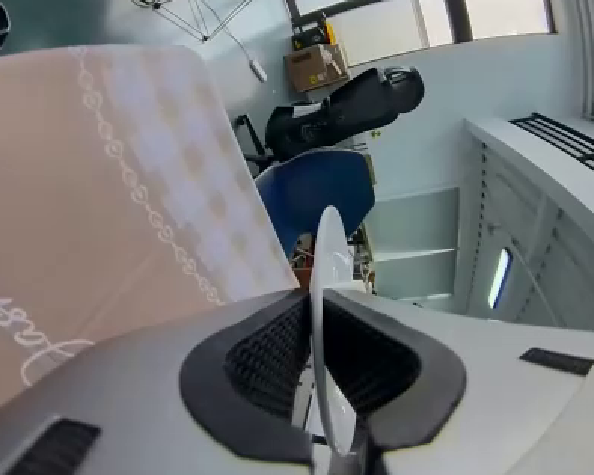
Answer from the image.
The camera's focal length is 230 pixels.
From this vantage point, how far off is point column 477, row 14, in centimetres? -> 160.2 centimetres
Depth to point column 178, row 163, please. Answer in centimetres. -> 23.1 centimetres
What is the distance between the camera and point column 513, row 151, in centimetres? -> 163.5 centimetres
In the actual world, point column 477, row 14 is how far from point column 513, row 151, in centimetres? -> 222.4 centimetres
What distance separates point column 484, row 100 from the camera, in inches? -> 88.5 inches
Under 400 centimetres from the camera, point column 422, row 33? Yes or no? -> yes
